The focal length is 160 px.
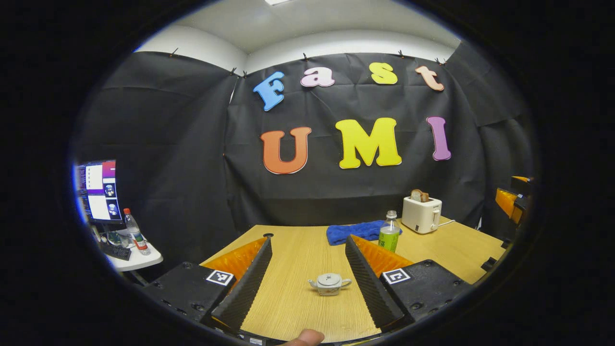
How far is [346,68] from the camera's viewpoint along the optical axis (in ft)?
2.552

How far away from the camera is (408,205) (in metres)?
0.578

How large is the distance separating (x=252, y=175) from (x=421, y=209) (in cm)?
86.9

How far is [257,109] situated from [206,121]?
349 mm

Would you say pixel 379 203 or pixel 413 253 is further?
pixel 379 203

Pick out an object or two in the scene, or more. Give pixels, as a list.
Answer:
- crumpled blue cloth (353, 231)

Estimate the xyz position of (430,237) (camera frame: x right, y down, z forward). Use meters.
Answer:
(0.511, 0.291, 0.431)

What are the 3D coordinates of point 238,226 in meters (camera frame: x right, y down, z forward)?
(-0.439, 0.369, 0.863)

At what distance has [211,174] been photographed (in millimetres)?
763

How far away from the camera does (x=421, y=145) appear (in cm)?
64.3

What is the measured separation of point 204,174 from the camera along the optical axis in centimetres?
72.4

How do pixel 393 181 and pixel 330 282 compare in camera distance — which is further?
pixel 393 181

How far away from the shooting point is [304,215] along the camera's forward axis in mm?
794

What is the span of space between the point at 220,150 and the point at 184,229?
575mm

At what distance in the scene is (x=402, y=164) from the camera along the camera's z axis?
26.65 inches

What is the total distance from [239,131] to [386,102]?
0.909 metres

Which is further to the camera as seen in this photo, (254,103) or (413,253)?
(254,103)

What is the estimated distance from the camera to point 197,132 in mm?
687
